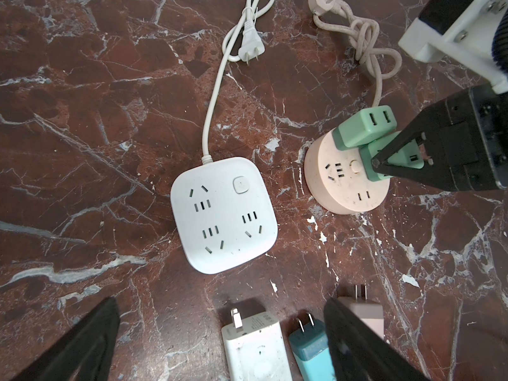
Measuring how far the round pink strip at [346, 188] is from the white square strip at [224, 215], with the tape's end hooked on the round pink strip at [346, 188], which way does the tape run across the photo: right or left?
Left.
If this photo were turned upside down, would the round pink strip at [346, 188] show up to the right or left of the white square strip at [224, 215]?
Left.
